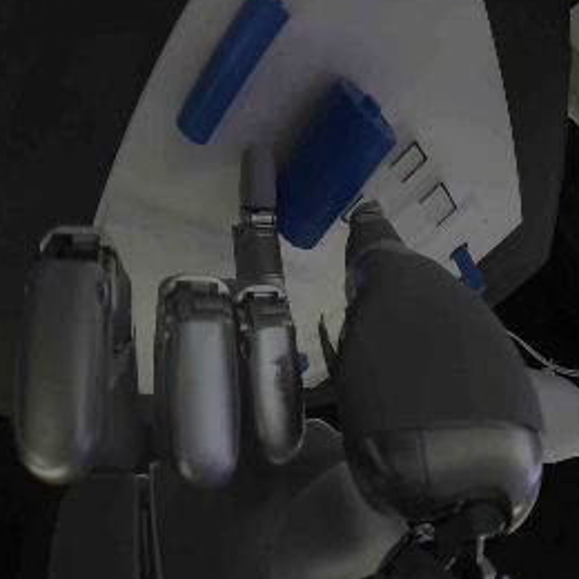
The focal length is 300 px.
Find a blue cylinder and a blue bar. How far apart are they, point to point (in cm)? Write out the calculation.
Blue cylinder: at (348, 134), depth ≈ 11.2 cm
Blue bar: at (466, 268), depth ≈ 26.4 cm
Difference across the image ≈ 15.0 cm
Depth difference = 26.4 − 11.2 = 15.2 cm
Total distance = √(difference across the image² + depth difference²) = √(15.0² + 15.2²) = 21.4 cm
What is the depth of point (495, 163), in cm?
21.1
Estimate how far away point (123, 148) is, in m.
0.11
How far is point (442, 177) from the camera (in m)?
0.20
